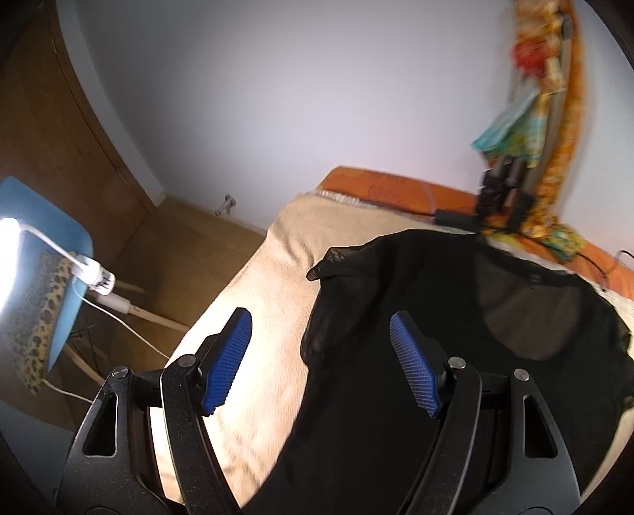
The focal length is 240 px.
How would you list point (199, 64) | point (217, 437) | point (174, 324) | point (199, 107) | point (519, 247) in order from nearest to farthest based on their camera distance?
point (217, 437) → point (519, 247) → point (199, 64) → point (199, 107) → point (174, 324)

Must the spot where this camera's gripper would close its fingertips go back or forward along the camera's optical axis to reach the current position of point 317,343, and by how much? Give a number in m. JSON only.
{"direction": "forward", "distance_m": 0.092}

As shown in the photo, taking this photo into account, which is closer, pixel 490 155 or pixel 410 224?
pixel 490 155

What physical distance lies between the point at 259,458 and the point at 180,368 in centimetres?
18.0

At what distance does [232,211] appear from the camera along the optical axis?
87.8cm

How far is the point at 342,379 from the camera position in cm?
19.3

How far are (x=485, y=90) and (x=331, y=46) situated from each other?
0.693 feet

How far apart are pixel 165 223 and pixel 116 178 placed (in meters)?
0.39

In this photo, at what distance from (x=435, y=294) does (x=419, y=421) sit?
0.12 meters

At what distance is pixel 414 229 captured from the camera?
28.0 cm

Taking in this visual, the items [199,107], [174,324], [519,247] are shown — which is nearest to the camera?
[519,247]

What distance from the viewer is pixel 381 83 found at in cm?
26.8

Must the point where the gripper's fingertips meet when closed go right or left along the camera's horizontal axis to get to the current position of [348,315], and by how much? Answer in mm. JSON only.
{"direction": "right", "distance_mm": 28}

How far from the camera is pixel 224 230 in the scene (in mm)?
958

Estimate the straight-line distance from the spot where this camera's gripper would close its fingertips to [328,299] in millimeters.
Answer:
116

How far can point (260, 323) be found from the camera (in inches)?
10.08

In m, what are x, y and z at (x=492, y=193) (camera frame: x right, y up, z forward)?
(0.213, 0.070, 0.238)

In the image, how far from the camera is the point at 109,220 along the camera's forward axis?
3.117ft

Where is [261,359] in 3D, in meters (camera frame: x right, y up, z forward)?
(-0.057, -0.111, 0.230)

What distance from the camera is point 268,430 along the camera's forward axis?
0.18 m

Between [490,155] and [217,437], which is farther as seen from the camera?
[490,155]

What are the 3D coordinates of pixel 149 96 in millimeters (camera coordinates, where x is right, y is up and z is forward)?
(-562, 518, 553)

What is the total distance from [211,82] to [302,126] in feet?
0.83

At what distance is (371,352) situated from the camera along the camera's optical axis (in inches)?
8.00

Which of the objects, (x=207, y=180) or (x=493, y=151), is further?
(x=207, y=180)

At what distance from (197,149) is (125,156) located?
0.72 metres

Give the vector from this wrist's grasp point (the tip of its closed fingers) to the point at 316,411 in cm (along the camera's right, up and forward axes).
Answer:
(-0.2, -10.2, 5.1)
